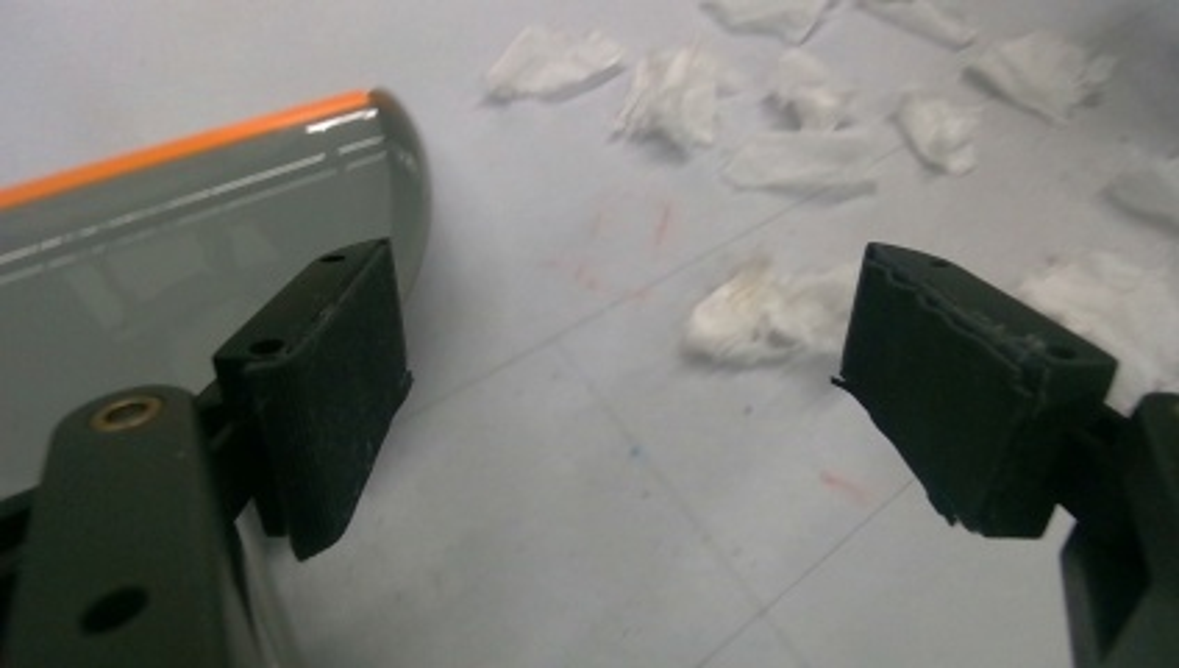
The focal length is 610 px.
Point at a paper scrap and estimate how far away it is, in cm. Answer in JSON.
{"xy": [554, 62], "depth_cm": 25.2}
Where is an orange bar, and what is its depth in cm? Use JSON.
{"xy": [79, 176], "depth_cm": 20.3}
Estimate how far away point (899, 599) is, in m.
0.15
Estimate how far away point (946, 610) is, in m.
0.15
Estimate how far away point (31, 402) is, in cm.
16.3
